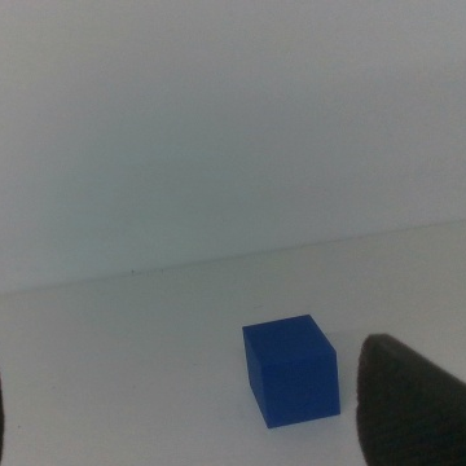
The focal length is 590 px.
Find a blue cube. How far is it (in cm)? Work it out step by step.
Location: (291, 354)
Edges: (283, 320), (302, 421)
Span in the image = √((302 - 283)² + (421 - 320)²) = 103 px
True span ≈ 6.7 cm
Distance = focal length · true span / span in the image = 590 · 6.7 / 103 = 38.4 cm
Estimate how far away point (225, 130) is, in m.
0.598
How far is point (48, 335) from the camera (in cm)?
55.9
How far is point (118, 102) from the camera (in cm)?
58.4
